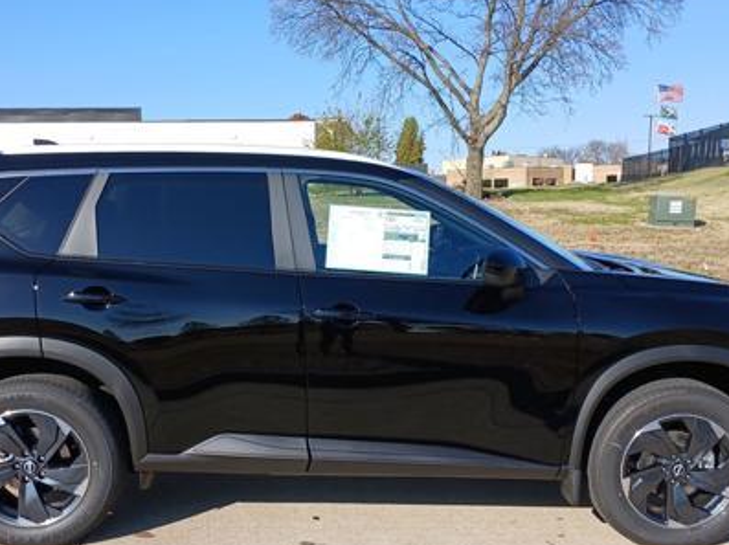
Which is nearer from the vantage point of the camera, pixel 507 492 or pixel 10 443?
pixel 10 443

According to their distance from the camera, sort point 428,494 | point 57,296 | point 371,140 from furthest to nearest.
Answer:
1. point 371,140
2. point 428,494
3. point 57,296

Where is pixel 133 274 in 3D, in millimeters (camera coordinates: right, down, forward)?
(-1023, 9, 3783)

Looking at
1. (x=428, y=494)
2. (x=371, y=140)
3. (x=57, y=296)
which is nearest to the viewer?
(x=57, y=296)

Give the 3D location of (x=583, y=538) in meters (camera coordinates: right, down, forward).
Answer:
(1.03, 1.26, 4.06)

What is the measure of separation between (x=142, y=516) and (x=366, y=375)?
55.5 inches

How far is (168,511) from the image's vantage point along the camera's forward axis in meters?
4.27

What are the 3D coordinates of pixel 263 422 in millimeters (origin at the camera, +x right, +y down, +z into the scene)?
(-450, 671, 3803)

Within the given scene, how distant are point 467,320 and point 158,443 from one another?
1.47 m

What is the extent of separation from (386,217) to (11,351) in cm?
176

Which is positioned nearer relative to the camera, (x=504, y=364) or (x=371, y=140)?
(x=504, y=364)

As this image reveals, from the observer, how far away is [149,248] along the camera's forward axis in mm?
3872

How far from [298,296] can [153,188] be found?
853mm

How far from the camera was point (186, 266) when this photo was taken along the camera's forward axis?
3.84 meters

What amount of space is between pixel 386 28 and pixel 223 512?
2889 centimetres

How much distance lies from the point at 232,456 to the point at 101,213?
1.24m

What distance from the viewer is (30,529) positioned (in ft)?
12.4

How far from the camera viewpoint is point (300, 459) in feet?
12.5

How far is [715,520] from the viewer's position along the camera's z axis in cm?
395

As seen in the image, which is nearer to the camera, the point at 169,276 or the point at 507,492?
the point at 169,276

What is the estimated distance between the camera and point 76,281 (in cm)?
374

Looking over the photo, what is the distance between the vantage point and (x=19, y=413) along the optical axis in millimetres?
3731

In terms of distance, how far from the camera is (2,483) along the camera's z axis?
12.3 feet
